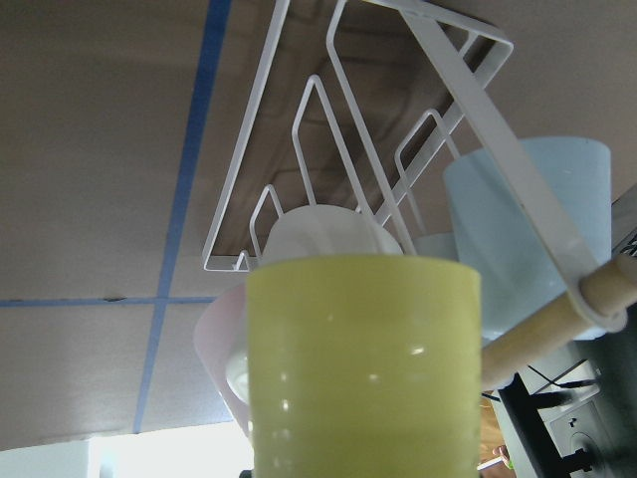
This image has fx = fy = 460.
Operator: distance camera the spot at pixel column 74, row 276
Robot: 35.2 centimeters
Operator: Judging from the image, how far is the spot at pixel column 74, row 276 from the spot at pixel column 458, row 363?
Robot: 33.0 centimeters
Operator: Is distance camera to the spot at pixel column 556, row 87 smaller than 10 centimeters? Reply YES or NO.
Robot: NO
